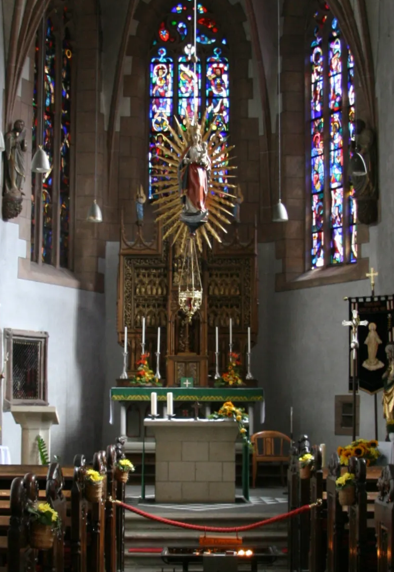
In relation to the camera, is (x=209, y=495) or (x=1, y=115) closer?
(x=209, y=495)

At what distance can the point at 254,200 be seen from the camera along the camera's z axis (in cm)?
1848

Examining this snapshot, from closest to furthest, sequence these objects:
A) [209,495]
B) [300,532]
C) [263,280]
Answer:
[300,532] < [209,495] < [263,280]

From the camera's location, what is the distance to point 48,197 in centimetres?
1751

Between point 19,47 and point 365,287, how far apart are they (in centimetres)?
665

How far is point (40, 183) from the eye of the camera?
1704cm

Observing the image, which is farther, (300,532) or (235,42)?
(235,42)

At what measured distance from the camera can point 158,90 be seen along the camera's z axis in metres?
19.0

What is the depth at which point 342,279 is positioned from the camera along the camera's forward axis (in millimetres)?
16135

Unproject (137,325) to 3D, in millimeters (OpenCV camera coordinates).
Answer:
(-1096, 727, 17676)

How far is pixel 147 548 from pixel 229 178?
30.2 ft

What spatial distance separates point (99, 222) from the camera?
58.5ft

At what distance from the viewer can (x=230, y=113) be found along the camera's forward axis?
19.0 meters

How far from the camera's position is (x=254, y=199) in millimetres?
18481

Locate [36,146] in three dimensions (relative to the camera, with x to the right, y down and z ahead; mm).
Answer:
(-2810, -2422, 16971)

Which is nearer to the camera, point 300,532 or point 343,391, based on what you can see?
point 300,532

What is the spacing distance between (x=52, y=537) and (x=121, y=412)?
12989 millimetres

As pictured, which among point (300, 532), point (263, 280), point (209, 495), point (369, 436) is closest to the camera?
point (300, 532)

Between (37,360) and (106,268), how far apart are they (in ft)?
9.61

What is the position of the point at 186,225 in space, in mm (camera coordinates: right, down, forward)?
(-190, -1024, 16585)

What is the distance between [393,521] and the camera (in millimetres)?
4727

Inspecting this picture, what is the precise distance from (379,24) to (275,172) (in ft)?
12.8

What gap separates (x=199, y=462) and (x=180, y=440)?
0.37 m
